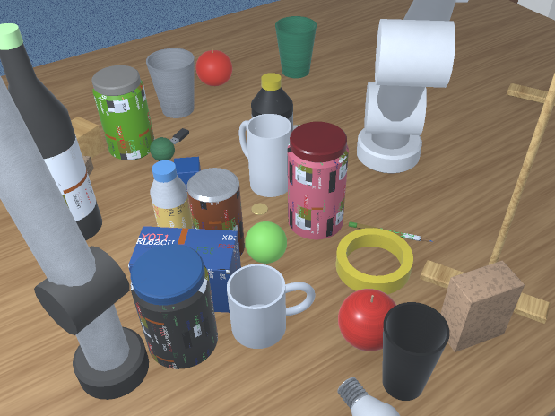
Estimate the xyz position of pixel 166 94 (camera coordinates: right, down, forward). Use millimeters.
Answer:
(-194, -198, 1014)

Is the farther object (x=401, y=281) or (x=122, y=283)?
(x=401, y=281)

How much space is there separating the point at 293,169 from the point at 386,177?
231 mm

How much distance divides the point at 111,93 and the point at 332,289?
0.443 metres

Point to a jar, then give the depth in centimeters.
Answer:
(175,305), 58.6 centimeters

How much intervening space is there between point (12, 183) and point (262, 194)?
454mm

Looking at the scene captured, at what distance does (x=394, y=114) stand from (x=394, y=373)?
399 mm

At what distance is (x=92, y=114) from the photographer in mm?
1068

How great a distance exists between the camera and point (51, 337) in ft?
2.297

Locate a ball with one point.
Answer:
(162, 149)

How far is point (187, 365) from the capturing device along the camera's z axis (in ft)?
2.142

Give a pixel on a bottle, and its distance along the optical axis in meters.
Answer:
(48, 128), 0.699 meters

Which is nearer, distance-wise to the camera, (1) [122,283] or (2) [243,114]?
(1) [122,283]

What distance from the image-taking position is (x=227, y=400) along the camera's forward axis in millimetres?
632

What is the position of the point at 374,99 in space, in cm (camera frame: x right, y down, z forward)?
(14.5, -16.3, 86.1)

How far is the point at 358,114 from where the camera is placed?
1052 mm

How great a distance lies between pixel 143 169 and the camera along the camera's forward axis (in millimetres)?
942

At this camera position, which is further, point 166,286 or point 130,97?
point 130,97

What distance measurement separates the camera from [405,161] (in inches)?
35.70

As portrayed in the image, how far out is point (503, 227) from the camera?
65.2 centimetres
